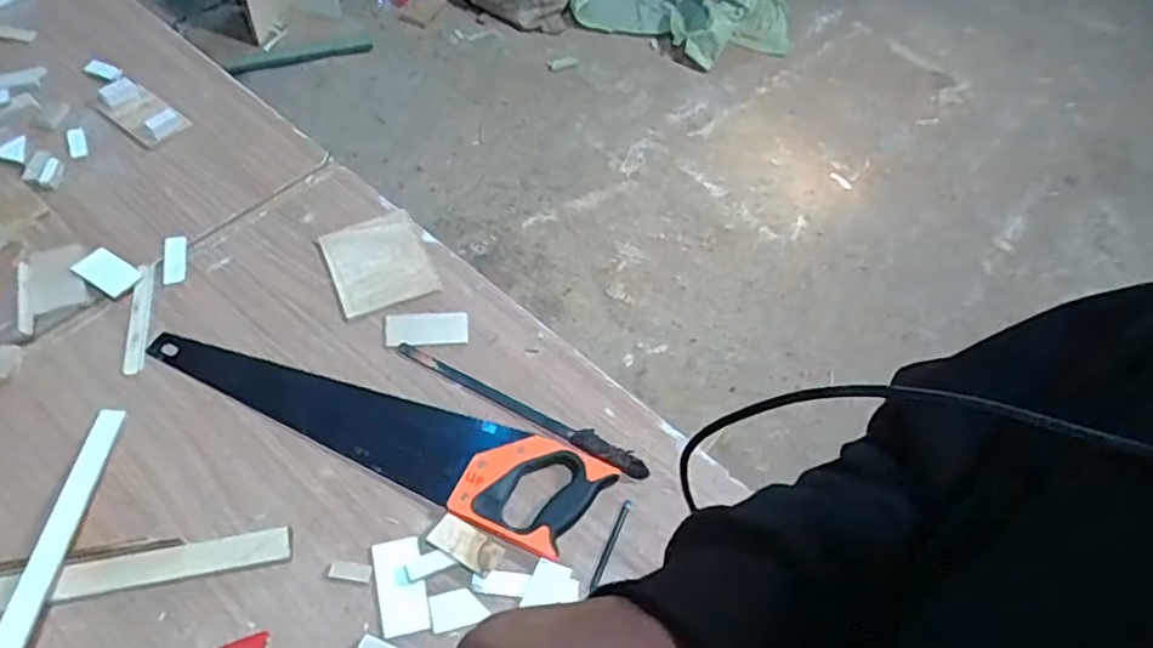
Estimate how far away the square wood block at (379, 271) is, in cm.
88.7
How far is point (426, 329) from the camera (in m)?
0.845
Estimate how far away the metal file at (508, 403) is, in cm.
79.5
